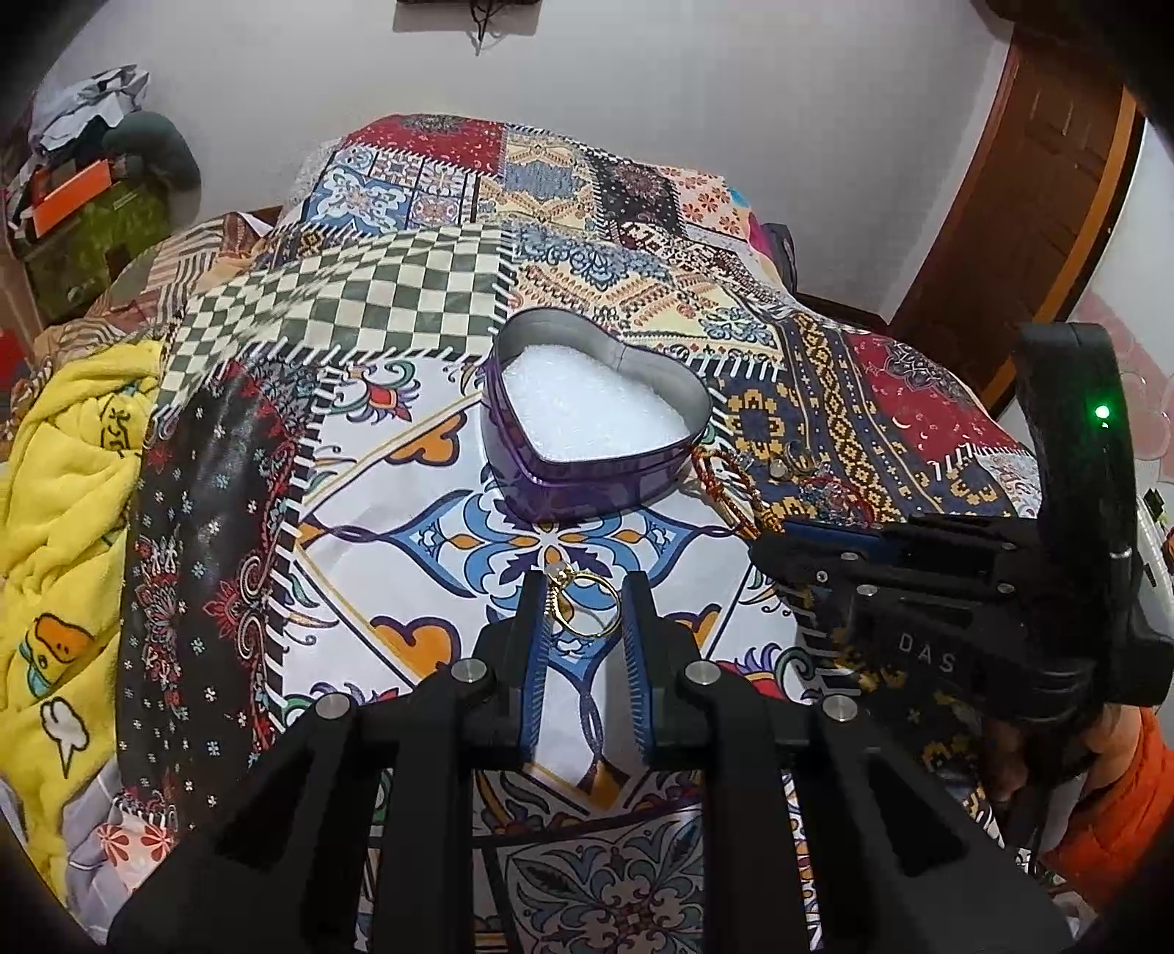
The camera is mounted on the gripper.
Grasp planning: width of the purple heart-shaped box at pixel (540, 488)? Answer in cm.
About 8.5 centimeters.
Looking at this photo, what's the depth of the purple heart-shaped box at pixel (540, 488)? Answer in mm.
It's about 156 millimeters away.
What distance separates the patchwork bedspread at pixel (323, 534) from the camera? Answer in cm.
13.8 centimeters.
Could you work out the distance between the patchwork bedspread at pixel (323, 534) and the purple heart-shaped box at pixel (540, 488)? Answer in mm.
80 millimeters or so.
